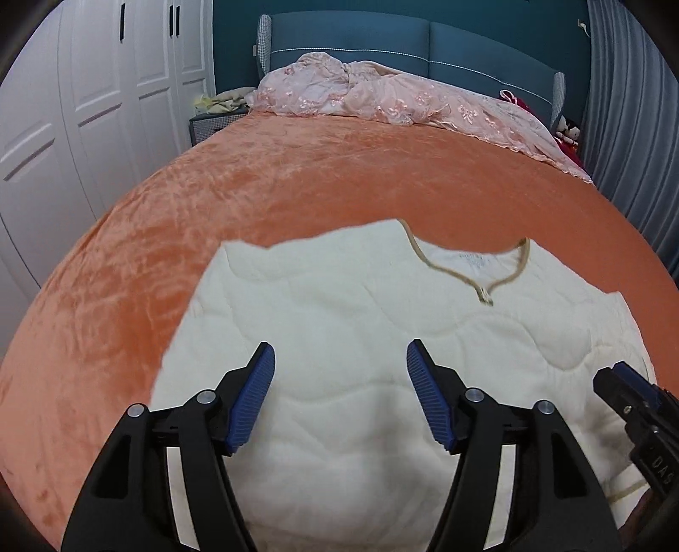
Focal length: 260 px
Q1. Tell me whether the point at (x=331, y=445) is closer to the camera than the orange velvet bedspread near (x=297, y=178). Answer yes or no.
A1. yes

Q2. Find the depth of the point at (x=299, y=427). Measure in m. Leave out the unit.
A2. 0.134

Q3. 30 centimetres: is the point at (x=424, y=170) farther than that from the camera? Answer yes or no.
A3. yes

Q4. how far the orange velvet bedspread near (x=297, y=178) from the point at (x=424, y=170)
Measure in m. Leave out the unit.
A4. 0.263

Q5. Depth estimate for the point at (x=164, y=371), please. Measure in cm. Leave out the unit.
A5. 14.8

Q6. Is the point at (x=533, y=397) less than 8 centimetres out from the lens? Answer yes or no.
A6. no

